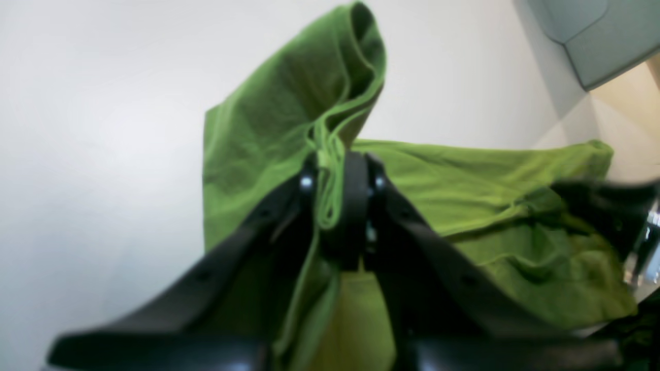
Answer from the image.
Question: What depth would a depth sensor at the camera report for pixel (33, 49)? Roughly is fine. Reply in plain English.
Answer: The camera sees pixel (33, 49) at a depth of 174 millimetres.

Question: How far back is pixel (468, 57) relative to pixel (93, 264), as seen by the camera? Roughly is fine. Reply in plain English.
Answer: The difference in camera distance, pixel (468, 57) minus pixel (93, 264), is 217 millimetres.

Question: What's the distance from my viewpoint to pixel (59, 35)? Roughly is fine. Reply in plain English.
Answer: Pixel (59, 35) is at a depth of 183 millimetres.

Question: So how far away from us is pixel (571, 138) in this picture? Roughly is fine. Reply in plain English.
Answer: Along the camera's viewing axis, pixel (571, 138) is 414 millimetres out.

Question: Say the depth of pixel (422, 19). Roughly is fine. Reply in plain English.
Answer: The depth at pixel (422, 19) is 357 millimetres.

Question: How far apart, point to point, are pixel (59, 35) and pixel (422, 19)? Roughly is fine. Reply in plain English.
Answer: A straight line from pixel (59, 35) to pixel (422, 19) would be 361 millimetres long.

